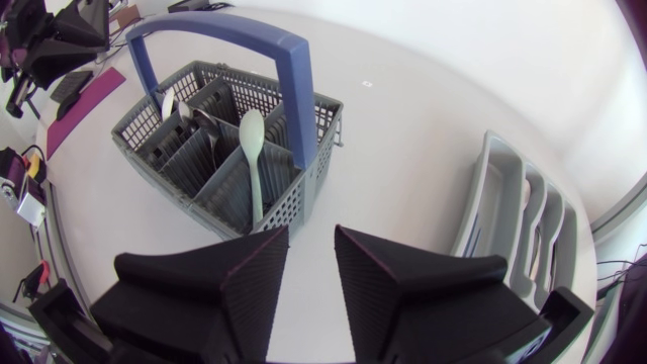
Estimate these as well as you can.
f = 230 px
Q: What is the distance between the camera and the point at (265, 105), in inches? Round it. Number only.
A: 10
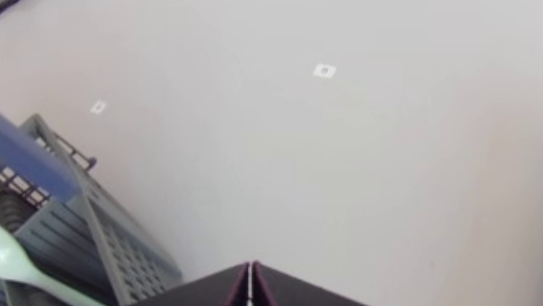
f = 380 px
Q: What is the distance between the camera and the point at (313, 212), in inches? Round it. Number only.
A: 10
